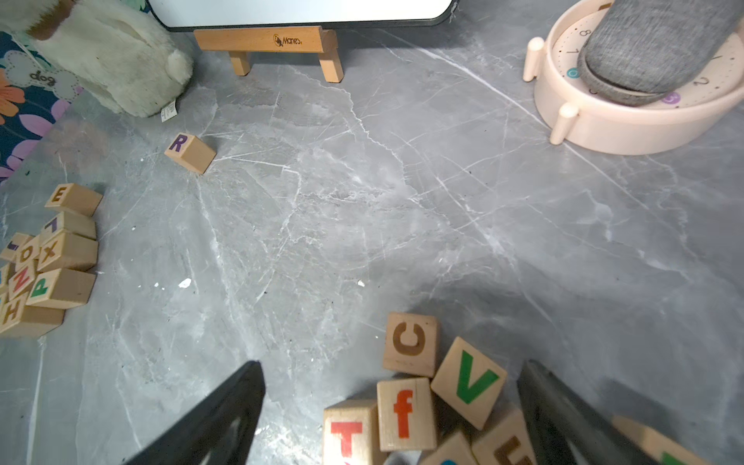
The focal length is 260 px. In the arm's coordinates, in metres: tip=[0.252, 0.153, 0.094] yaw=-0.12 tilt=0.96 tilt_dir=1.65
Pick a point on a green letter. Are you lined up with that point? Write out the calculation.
Green letter: pixel (466, 393)
Spot straight below the gripper: (412, 374)
Gap right in the picture: about 0.028 m
Gap up in the picture: about -0.008 m
Picture right, in the arm's axes = (cos(yaw), sin(yaw)) = (cos(-0.12), sin(-0.12)) = (0.993, -0.120)
Picture up, in the arm's axes = (-sin(yaw), cos(yaw)) = (0.120, 0.993)
Move = gap right * picture right + gap up * picture up = 0.028 * (0.993, -0.120) + (-0.008) * (0.120, 0.993) = (0.027, -0.011) m
Goal = tip + move = (0.252, 0.153) + (0.027, -0.011) = (0.279, 0.142) m
Distance to move = sqrt(0.027^2 + (-0.011)^2) = 0.029 m
Lined up (within 0.02 m)? 0.029 >= 0.02, so no
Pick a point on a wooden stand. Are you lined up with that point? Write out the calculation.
Wooden stand: pixel (306, 39)
Spot straight below the gripper: (412, 374)
Gap right in the picture: about -0.091 m
Gap up in the picture: about 0.278 m
Picture right, in the arm's axes = (cos(yaw), sin(yaw)) = (cos(-0.12), sin(-0.12)) = (0.993, -0.120)
Picture up, in the arm's axes = (-sin(yaw), cos(yaw)) = (0.120, 0.993)
Move = gap right * picture right + gap up * picture up = -0.091 * (0.993, -0.120) + 0.278 * (0.120, 0.993) = (-0.057, 0.287) m
Goal = tip + move = (0.252, 0.153) + (-0.057, 0.287) = (0.195, 0.440) m
Distance to move = sqrt((-0.057)^2 + 0.287^2) = 0.293 m
Lined up (within 0.02 m)? 0.293 >= 0.02, so no
